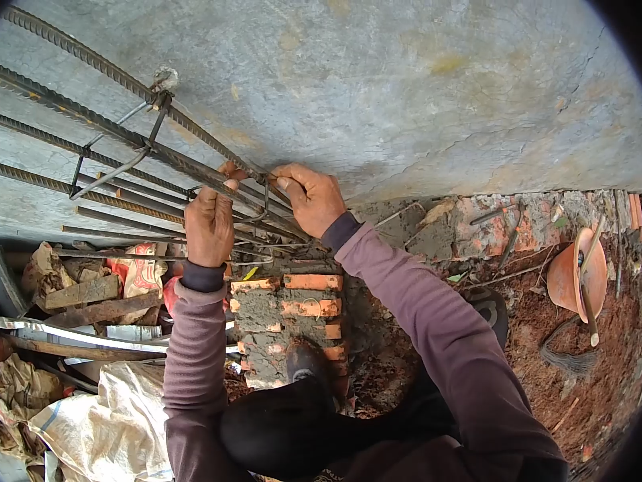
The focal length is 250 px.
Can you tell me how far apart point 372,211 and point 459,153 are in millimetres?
325

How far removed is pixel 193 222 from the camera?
10.13 inches

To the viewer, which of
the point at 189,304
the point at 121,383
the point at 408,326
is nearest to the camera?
the point at 189,304

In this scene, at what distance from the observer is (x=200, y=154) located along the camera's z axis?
291 millimetres

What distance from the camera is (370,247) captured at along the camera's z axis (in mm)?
311

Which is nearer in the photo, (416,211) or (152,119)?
(152,119)

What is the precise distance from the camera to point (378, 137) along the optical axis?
302mm

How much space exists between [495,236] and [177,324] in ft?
2.44

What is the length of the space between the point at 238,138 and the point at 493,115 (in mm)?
328

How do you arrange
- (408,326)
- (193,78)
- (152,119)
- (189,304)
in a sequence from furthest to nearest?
(408,326) → (189,304) → (152,119) → (193,78)

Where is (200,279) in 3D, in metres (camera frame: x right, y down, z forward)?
(-0.142, 0.045, 0.266)

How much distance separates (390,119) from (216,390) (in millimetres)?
432

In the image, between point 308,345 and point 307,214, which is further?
point 308,345

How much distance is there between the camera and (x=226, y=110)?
0.21 metres

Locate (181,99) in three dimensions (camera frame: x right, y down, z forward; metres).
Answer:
(-0.126, -0.135, 0.176)

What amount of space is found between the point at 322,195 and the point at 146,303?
2.603 feet

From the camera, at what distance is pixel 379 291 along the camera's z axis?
0.32 m

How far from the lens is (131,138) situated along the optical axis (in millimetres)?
117

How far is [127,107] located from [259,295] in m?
0.59

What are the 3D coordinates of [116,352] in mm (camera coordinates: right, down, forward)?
(-708, 393, 575)

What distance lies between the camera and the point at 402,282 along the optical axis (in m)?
0.30

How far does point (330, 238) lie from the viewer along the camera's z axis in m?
0.32

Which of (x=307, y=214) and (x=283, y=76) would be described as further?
(x=307, y=214)
